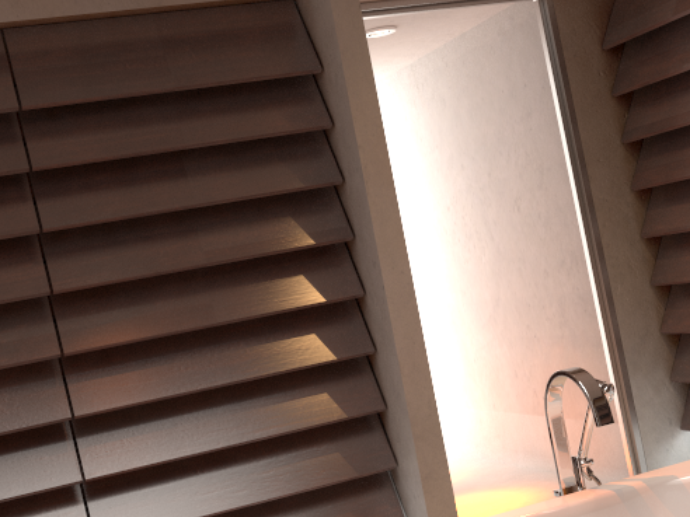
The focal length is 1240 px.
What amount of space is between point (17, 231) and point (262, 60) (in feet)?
3.16

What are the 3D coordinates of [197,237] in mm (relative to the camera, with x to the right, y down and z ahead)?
(-471, -69, 3988)

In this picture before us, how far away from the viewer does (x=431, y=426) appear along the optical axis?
396cm

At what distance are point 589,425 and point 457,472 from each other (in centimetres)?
195

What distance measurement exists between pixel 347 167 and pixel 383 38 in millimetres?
738

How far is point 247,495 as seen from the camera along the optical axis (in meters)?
3.94

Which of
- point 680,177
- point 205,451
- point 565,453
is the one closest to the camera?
point 565,453

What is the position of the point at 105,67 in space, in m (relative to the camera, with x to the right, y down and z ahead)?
(-0.76, -0.60, 3.93)

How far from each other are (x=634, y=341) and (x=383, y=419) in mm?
1193

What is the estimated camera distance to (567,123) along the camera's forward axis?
15.8 ft

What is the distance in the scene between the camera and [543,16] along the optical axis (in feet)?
15.8

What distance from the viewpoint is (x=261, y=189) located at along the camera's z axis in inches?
158

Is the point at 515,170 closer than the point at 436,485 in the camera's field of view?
No

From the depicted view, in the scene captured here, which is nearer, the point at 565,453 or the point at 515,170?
the point at 565,453

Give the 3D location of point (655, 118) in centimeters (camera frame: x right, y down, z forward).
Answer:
(117, -53, 463)

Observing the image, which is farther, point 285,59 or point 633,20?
point 633,20

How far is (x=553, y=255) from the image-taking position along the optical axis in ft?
15.6

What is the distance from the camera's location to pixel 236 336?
403 centimetres

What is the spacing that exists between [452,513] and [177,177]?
54.1 inches

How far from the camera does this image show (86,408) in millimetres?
3800

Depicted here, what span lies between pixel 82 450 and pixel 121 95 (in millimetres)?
1092

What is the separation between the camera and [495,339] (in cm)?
464

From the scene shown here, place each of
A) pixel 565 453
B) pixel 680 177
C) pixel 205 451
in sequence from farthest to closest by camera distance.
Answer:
pixel 680 177
pixel 205 451
pixel 565 453
